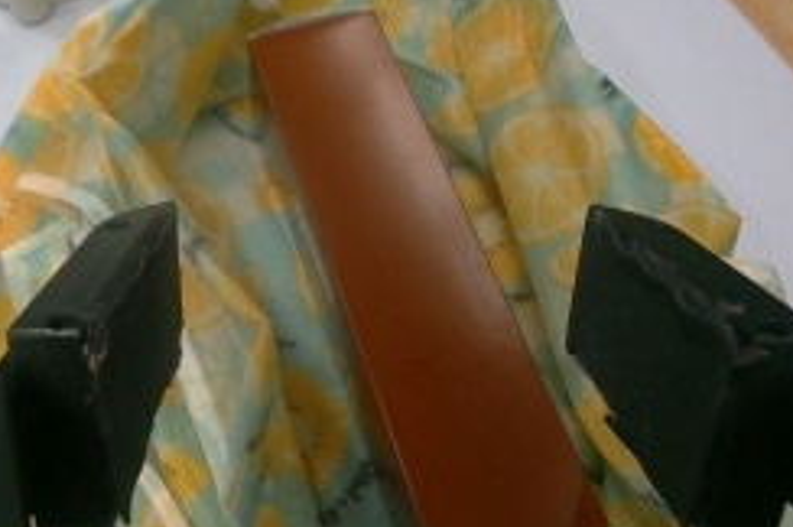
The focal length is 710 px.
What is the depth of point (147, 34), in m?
0.22
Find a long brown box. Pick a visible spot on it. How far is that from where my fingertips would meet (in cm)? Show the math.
Where the fingertips would meet: at (363, 265), depth ≈ 11.2 cm
Long brown box: at (414, 307), depth ≈ 21.1 cm
Ahead = object depth − fingertip depth = 21.1 − 11.2 = 9.9 cm
Right of the fingertips ≈ 2.3 cm
Down from the fingertips ≈ 1.8 cm
Total distance = √(ahead² + right² + down²) = √(9.9² + 2.3² + 1.8²) = 10.3 cm
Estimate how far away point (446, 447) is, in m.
0.19
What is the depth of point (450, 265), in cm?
21.8
